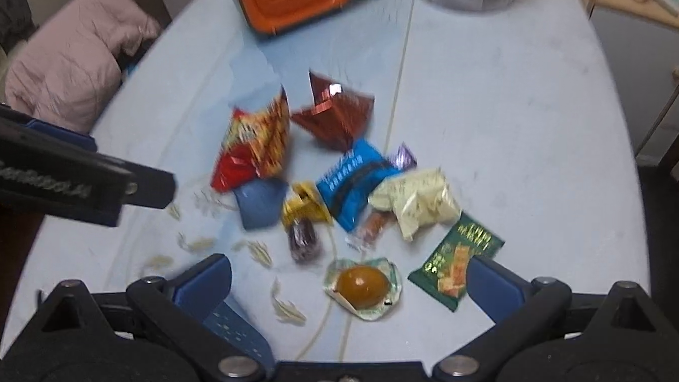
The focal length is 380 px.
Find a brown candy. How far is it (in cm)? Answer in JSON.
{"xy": [339, 113], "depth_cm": 40.0}
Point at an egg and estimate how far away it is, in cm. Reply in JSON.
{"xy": [364, 286], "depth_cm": 31.4}
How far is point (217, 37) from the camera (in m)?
0.597
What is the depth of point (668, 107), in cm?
63.9
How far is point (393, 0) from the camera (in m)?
0.594
